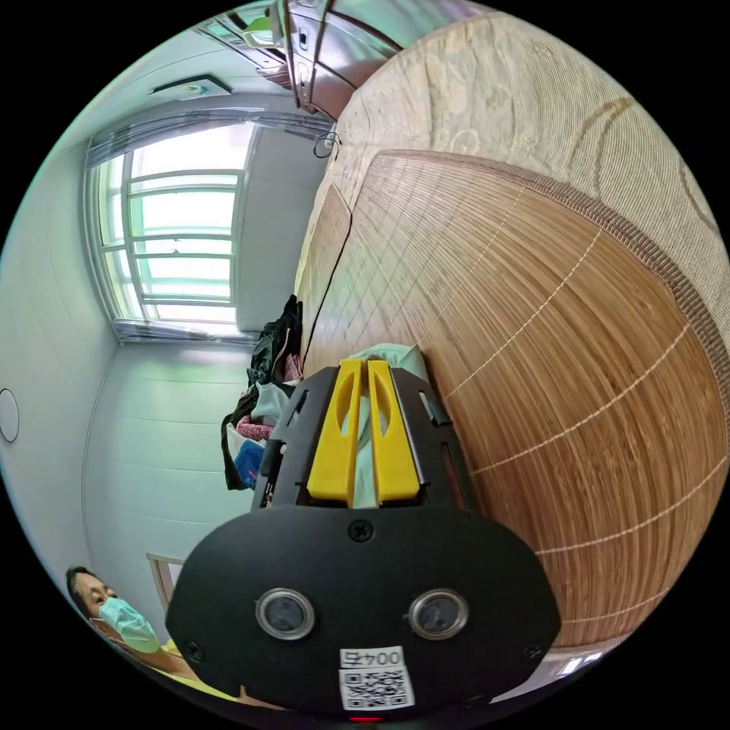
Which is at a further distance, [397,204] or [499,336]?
[397,204]

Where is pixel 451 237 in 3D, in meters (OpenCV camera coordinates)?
(0.091, -0.140, 0.186)

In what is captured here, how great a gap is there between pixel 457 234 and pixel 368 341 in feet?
0.72

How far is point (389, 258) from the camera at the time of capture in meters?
0.31

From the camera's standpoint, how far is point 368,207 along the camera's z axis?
0.39 m

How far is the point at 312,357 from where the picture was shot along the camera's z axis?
770mm

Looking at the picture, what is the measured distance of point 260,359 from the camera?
109.7 cm

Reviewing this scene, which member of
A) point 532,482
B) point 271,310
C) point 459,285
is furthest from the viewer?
point 271,310

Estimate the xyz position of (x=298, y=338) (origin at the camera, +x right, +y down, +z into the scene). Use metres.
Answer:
(-0.341, -0.170, 1.065)

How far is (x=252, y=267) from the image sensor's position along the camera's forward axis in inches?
77.88

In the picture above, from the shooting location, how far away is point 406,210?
26.2cm

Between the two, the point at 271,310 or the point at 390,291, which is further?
the point at 271,310

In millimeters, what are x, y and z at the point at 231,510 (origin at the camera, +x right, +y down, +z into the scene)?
(-1416, 1484, 1708)

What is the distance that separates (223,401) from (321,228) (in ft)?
7.84

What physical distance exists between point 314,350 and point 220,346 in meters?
2.68

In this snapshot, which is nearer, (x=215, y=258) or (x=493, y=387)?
(x=493, y=387)

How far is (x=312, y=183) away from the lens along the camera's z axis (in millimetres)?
1427

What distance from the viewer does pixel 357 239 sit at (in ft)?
1.43

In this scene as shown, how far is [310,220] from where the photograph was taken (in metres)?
1.14

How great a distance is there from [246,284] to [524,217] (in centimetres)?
266.1

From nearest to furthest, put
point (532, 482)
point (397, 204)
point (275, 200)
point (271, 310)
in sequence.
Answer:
point (532, 482)
point (397, 204)
point (275, 200)
point (271, 310)

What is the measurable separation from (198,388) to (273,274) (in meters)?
1.71

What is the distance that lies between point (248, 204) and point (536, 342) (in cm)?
234.0
